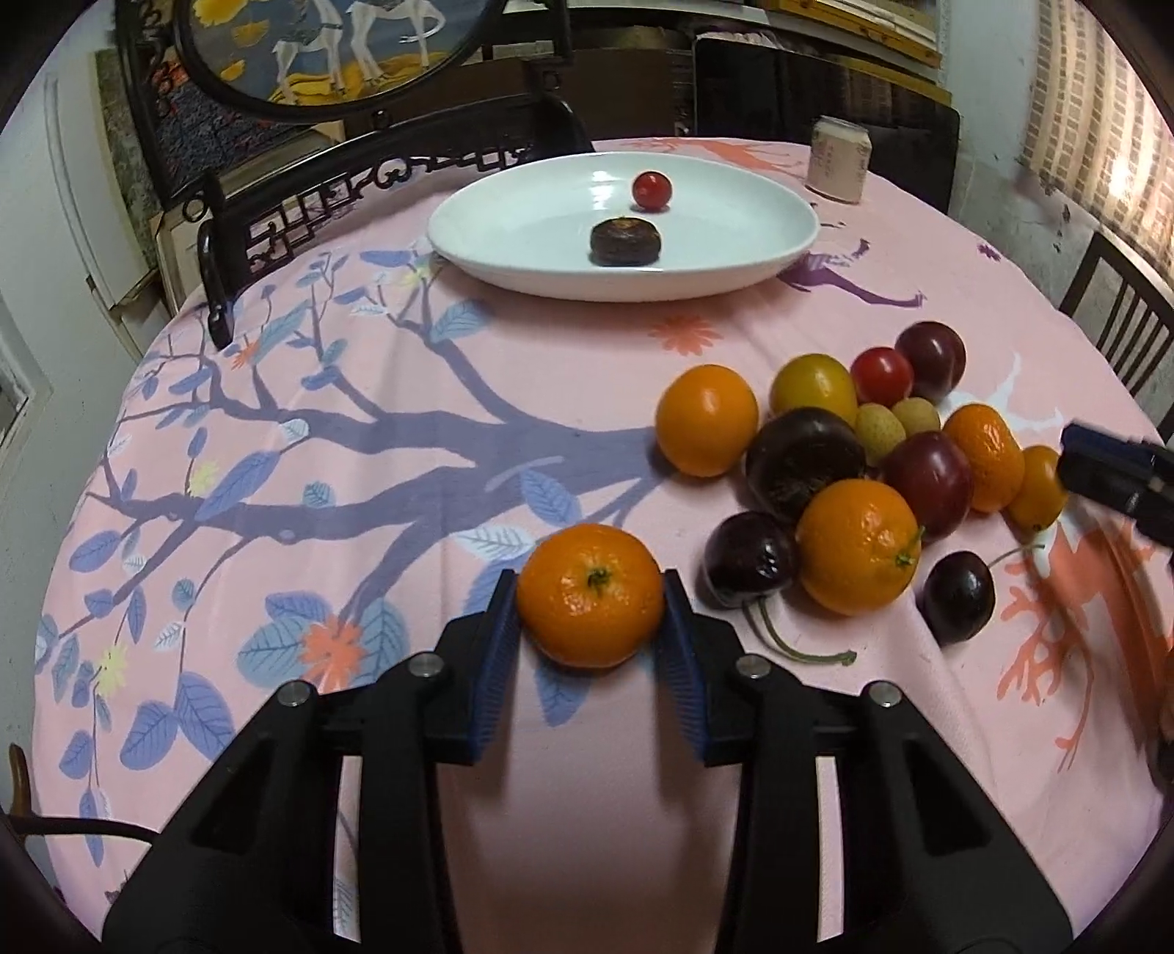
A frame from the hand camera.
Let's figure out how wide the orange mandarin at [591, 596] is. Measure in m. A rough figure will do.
0.04 m
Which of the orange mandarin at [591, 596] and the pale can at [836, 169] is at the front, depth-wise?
the orange mandarin
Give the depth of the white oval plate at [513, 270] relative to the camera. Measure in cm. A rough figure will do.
19 cm
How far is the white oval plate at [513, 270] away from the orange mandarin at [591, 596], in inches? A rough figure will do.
6 in
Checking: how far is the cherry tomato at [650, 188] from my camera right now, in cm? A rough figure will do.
28 cm
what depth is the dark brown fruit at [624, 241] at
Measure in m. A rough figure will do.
0.23 m
